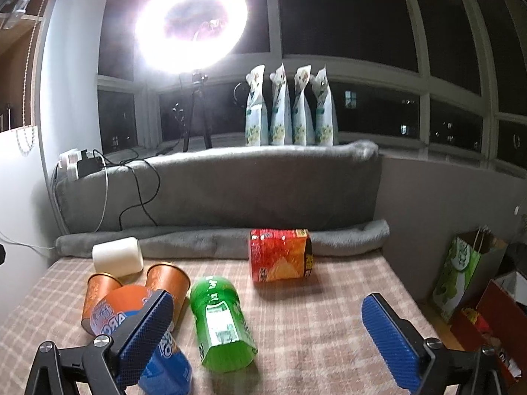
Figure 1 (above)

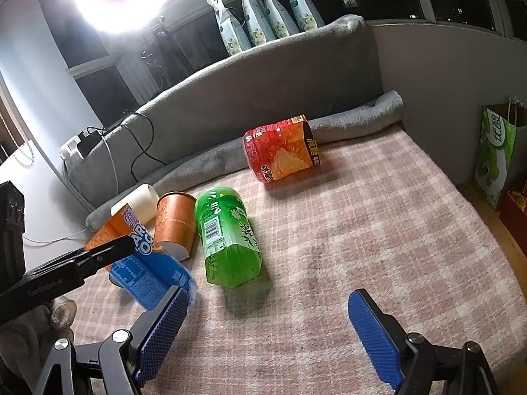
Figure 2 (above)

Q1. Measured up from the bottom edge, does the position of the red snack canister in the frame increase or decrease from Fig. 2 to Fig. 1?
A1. decrease

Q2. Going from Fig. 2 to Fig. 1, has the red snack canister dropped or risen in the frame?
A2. dropped

